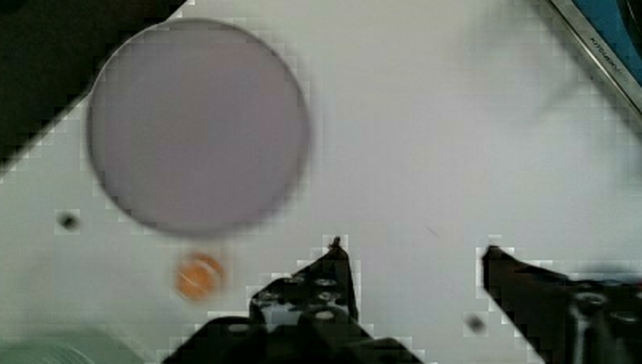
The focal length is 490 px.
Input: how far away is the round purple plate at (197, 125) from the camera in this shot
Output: 0.521m.
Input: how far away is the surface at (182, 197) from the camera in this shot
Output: 0.526m.
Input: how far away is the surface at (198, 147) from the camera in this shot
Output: 0.522m.
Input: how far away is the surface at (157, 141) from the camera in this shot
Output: 0.521m.
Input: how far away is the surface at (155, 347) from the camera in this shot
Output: 0.536m.
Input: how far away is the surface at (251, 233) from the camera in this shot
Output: 0.532m.
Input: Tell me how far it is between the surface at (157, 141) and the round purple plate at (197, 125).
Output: 0.045m.
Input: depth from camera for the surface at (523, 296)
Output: 0.152m.
